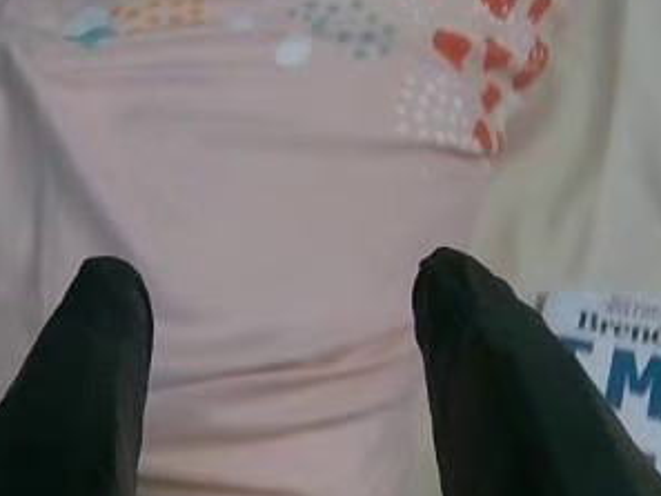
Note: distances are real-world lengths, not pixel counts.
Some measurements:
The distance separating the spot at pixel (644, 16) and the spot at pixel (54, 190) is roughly 20 inches.
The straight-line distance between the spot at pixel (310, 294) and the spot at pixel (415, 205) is 3 inches.
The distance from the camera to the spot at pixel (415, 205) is 18 inches.
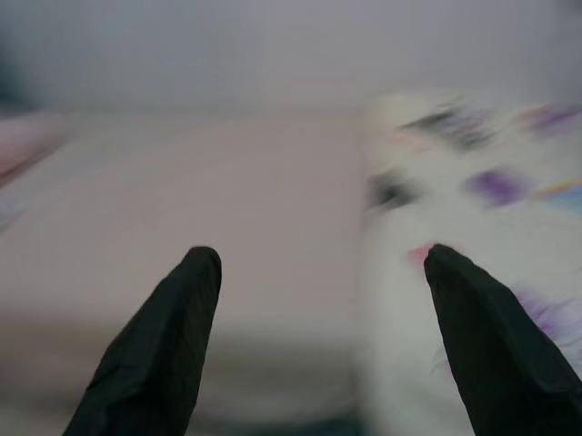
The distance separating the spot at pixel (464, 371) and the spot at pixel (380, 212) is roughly 24 inches.
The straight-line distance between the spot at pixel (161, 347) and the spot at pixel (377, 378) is 19 inches.
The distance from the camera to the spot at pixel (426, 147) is 34 inches.
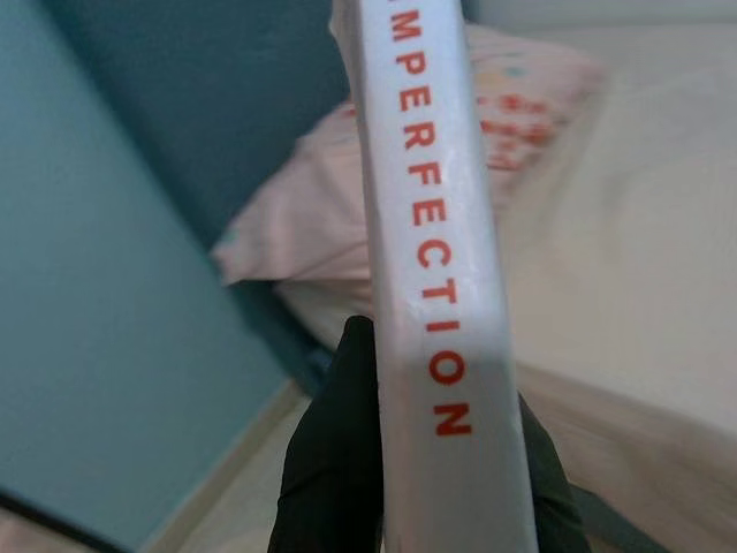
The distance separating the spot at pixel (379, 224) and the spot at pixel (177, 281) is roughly 30 inches.
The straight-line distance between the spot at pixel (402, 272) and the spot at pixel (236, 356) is 35 inches.
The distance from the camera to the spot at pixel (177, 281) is 30 inches.
